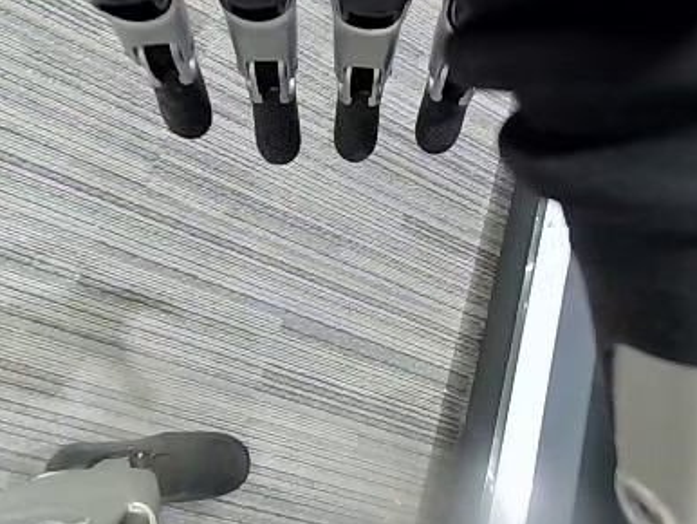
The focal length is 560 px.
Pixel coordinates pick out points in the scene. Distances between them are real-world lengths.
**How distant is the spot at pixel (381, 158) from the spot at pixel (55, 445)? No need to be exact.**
About 43 cm.

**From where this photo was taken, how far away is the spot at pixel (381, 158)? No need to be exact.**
Approximately 65 cm.

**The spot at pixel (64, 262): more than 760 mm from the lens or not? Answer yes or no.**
no

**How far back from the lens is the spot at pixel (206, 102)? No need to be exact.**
It's roughly 16 cm from the lens.

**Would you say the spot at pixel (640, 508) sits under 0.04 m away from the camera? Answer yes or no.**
no

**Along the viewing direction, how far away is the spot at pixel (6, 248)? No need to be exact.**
I'd say 50 cm.

